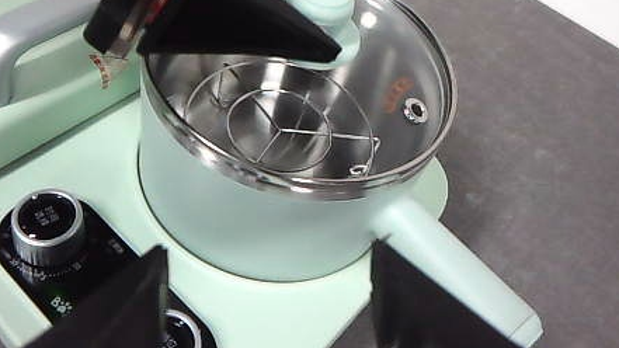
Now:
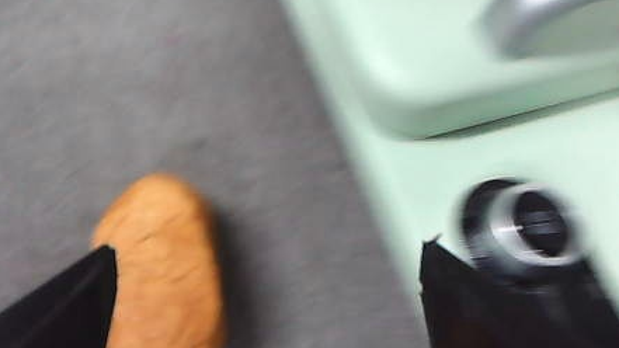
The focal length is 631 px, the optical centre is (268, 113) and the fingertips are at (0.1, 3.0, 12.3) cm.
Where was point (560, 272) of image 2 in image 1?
[79, 243]
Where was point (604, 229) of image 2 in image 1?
[117, 204]
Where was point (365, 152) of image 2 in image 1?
out of view
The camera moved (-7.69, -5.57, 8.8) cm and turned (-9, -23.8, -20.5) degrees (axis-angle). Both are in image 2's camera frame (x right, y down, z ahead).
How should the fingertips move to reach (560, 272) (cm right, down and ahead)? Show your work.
Same point in image 1: (79, 243)
Lens distortion: small
With the camera's turn undone = (79, 243) rotated by (9, 23.8, 20.5) degrees = (329, 115)
Parallax in x = 329 − 560 = -231 px
Pixels from centre = 329 − 268 = 61 px
Depth = (focal length × move right − pixels from centre × move ahead) / parallax = (631 × (-7.69) − 61 × 8.8) / (-231) = (-4852.39 − 536.8) / (-231) = -5389.19 / (-231) = 23.3 cm
Right of the camera = (x − centre x) × depth / focal length = (560 − 268) × 23.3 / 631 = 10.8 cm
Down from the camera = (y − centre y) × depth / focal length = (272 − 113) × 23.3 / 631 = 5.9 cm
Offset = (right, down, depth) − fingertips = (10.8, 5.9, 23.3) − (0.1, 3.0, 12.3) = (10.7, 2.9, 11.0) cm
Between the fingers? no
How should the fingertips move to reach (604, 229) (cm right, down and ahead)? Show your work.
Same point in image 1: (117, 204)
Lens distortion: small
With the camera's turn undone = (117, 204) rotated by (9, 23.8, 20.5) degrees = (374, 94)
Parallax in x = 374 − 604 = -230 px
Pixels from centre = 374 − 268 = 106 px
Depth = (focal length × move right − pixels from centre × move ahead) / parallax = (631 × (-7.69) − 106 × 8.8) / (-230) = (-4852.39 − 932.8) / (-230) = -5785.19 / (-230) = 25.2 cm
Right of the camera = (x − centre x) × depth / focal length = (604 − 268) × 25.2 / 631 = 13.4 cm
Down from the camera = (y − centre y) × depth / focal length = (229 − 113) × 25.2 / 631 = 4.6 cm
Offset = (right, down, depth) − fingertips = (13.4, 4.6, 25.2) − (0.1, 3.0, 12.3) = (13.3, 1.6, 12.9) cm
Between the fingers? no
